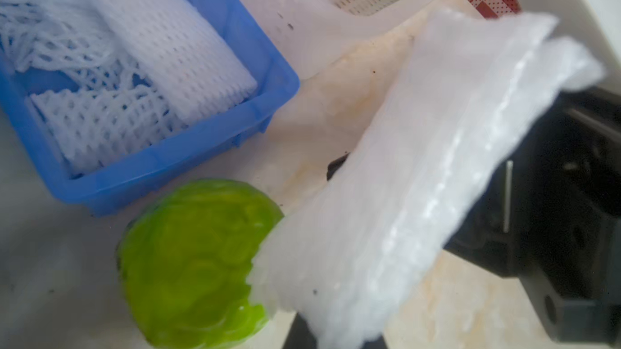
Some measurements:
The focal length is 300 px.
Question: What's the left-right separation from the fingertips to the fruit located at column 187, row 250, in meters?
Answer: Around 0.059 m to the left.

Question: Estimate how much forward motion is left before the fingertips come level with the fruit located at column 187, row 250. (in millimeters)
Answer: 29 mm.

